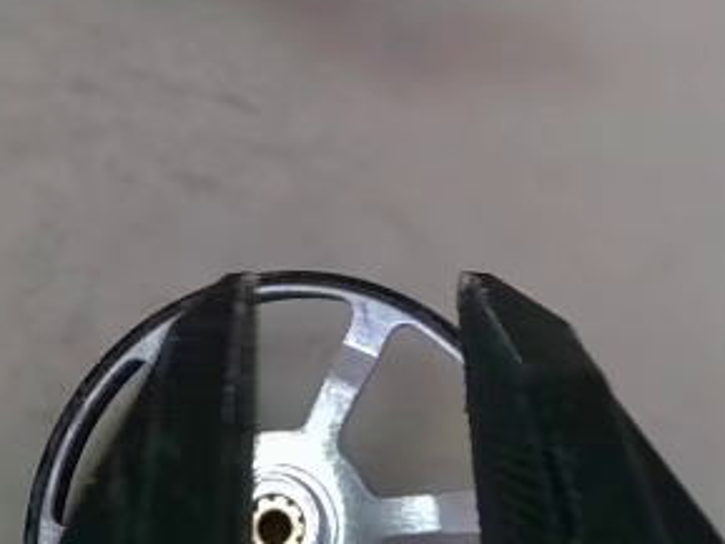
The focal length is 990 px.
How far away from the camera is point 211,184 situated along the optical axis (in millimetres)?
200

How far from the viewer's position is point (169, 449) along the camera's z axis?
0.07 metres

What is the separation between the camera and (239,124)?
206mm

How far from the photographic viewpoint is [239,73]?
211 mm

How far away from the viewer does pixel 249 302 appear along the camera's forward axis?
9.6cm

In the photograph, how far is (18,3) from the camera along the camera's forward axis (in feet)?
0.68

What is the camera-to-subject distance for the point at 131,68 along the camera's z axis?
0.679 ft

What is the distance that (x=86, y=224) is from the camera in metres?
0.19

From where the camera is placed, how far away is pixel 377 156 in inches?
8.20
